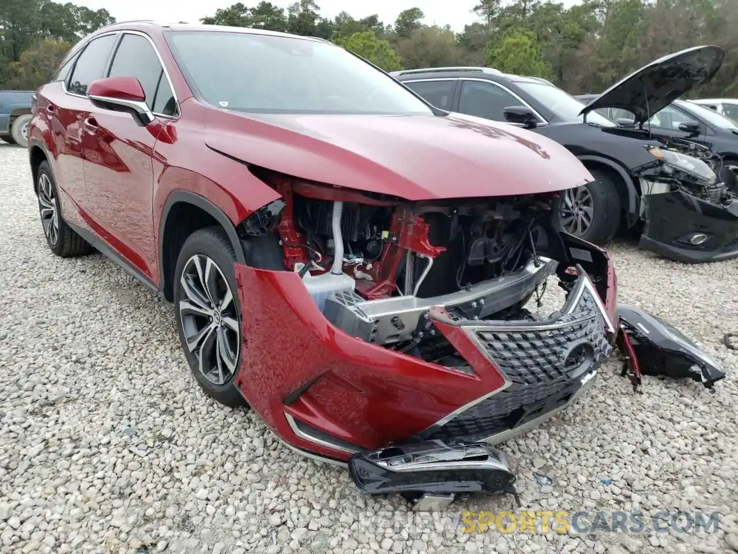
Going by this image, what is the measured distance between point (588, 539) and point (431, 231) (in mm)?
1265

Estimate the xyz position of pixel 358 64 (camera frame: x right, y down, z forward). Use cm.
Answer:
(-7, -140, 356)

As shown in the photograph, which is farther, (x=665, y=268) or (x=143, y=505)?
(x=665, y=268)

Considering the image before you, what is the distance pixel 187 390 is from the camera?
2.73m

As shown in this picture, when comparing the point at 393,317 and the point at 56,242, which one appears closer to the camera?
the point at 393,317

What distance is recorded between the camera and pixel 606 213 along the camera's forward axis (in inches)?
204

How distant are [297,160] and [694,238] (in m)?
4.43

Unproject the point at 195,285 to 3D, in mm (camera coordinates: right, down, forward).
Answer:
(-818, 42, 2545)

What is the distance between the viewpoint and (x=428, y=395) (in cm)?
181

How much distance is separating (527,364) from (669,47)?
36.3 m

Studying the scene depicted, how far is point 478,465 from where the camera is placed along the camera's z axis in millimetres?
1892

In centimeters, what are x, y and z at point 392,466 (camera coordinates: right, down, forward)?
(8, 65, 185)

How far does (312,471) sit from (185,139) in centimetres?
154

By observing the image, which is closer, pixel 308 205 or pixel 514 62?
pixel 308 205

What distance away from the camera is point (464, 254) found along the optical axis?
88.9 inches

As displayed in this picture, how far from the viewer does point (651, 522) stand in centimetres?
203

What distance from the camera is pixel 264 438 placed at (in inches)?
93.6

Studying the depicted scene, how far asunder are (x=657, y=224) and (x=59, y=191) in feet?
16.9

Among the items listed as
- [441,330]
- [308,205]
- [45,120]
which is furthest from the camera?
[45,120]

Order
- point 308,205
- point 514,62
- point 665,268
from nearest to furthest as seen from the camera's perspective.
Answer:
point 308,205, point 665,268, point 514,62

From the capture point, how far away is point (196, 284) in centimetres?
255

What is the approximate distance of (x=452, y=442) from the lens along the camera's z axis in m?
1.96

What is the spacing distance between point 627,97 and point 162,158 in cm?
400
